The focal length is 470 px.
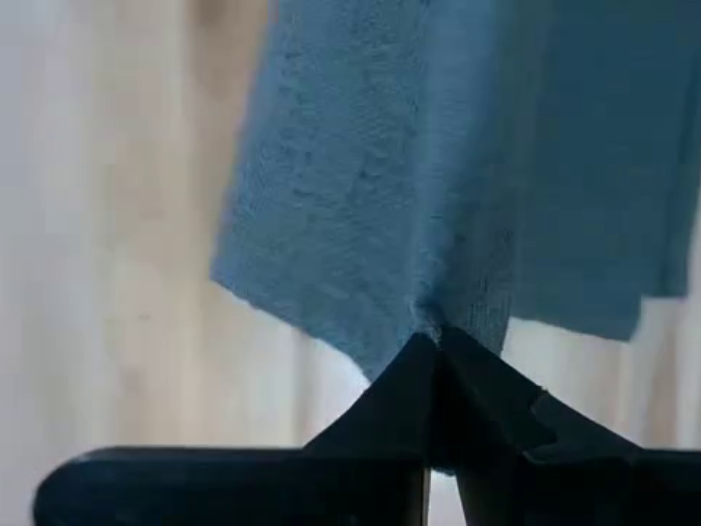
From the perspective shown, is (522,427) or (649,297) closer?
(522,427)

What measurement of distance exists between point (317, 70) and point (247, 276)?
9.0 centimetres

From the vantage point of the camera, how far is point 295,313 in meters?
0.212

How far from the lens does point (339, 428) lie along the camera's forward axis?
0.061m

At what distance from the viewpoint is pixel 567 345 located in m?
0.236

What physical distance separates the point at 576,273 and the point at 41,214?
0.785 feet

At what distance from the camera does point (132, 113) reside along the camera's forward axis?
198 millimetres

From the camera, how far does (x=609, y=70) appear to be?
21.5 centimetres

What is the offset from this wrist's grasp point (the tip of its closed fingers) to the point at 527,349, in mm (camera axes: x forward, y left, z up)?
(126, -69, -24)

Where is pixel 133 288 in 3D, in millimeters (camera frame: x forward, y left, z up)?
(208, 90, -11)

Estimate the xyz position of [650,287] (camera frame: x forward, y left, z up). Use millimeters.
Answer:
(236, -160, -13)

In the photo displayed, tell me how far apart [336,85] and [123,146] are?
0.292ft

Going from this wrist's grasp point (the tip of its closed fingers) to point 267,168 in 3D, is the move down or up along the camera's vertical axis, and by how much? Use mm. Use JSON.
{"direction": "up", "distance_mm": 59}

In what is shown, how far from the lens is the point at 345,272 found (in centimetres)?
20.2

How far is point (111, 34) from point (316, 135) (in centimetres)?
8.6

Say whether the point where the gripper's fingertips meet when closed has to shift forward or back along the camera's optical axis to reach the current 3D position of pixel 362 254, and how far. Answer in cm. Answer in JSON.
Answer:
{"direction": "forward", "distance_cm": 9.1}

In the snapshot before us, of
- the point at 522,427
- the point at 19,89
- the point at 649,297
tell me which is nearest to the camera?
the point at 522,427

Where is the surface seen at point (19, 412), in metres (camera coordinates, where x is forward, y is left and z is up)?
(0.210, 0.137, -0.063)

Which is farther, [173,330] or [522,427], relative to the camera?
[173,330]

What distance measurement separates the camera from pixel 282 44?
191 mm

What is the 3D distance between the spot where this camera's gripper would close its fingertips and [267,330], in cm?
12.4

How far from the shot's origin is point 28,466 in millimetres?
214

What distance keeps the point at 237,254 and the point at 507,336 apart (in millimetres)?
132

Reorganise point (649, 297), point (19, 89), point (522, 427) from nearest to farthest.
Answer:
point (522, 427)
point (19, 89)
point (649, 297)

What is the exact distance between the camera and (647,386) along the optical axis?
24.5 cm

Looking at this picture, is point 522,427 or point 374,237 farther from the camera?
point 374,237

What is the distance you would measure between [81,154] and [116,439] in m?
0.122
